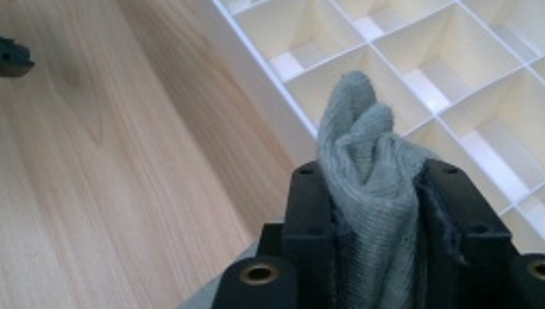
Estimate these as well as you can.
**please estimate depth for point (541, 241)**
around 193 mm

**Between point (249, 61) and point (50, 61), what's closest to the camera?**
point (249, 61)

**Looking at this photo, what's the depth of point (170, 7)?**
around 347 mm

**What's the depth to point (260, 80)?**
around 230 mm

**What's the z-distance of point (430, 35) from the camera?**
around 275 mm

